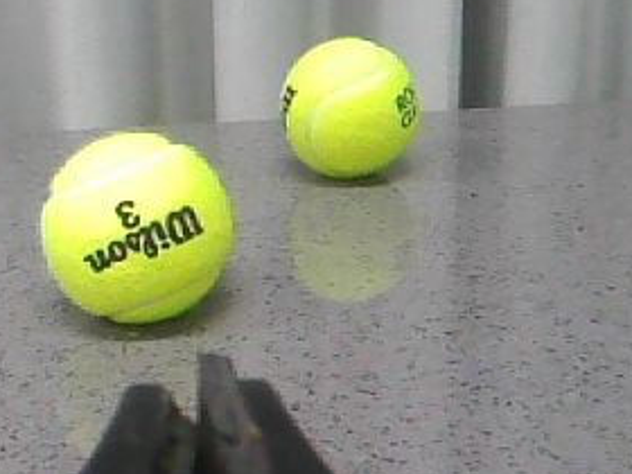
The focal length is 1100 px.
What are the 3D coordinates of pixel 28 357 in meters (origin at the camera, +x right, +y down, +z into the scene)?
(-0.098, 0.041, 0.372)

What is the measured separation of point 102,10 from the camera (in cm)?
64.0

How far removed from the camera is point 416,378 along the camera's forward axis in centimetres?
35.8

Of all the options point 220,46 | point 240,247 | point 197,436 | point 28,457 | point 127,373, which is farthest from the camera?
point 220,46

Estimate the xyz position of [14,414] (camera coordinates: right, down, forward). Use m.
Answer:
(-0.093, 0.055, 0.336)

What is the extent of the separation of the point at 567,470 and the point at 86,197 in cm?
17.3

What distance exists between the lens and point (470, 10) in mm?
686

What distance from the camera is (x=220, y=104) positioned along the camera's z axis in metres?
0.661

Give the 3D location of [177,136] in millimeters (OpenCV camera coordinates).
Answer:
(-81, -59, 640)

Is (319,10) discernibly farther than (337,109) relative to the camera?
Yes

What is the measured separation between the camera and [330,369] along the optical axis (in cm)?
36.4

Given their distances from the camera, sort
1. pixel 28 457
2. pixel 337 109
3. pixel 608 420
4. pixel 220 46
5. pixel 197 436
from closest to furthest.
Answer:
1. pixel 197 436
2. pixel 28 457
3. pixel 608 420
4. pixel 337 109
5. pixel 220 46

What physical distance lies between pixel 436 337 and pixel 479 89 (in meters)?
0.343

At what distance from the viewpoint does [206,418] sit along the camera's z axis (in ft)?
0.351

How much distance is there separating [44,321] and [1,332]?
0.016m

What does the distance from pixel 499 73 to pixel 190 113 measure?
0.190 metres

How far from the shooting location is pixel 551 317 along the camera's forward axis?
400 millimetres

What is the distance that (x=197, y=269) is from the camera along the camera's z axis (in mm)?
379

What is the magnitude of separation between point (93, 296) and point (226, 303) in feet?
0.189

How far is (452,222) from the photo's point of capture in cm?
49.3

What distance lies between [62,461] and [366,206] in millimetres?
237

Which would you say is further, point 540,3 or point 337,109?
point 540,3

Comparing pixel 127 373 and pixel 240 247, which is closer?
pixel 127 373
